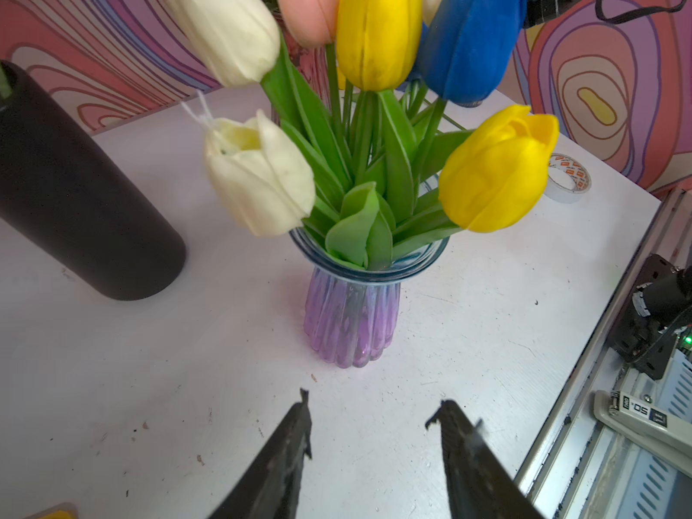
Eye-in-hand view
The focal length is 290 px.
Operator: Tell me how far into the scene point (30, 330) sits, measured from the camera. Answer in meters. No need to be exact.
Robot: 0.34 m
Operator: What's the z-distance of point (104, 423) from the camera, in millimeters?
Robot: 306 mm
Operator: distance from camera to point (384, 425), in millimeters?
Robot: 310 mm
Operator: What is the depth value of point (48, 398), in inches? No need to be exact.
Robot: 12 in
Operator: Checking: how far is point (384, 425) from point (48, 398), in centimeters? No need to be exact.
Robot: 33 cm
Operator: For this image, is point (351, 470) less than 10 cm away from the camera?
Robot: no
